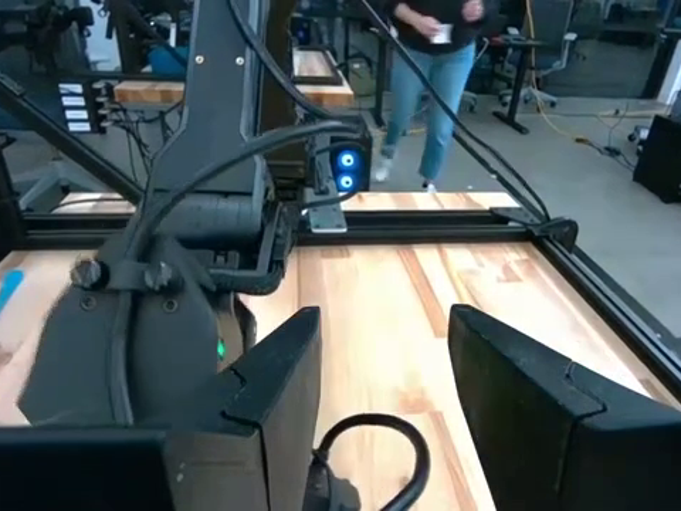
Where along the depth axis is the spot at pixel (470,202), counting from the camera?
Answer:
800mm
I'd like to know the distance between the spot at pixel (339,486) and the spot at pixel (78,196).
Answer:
696mm
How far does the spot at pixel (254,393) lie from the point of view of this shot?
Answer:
67mm
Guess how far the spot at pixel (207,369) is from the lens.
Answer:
158mm
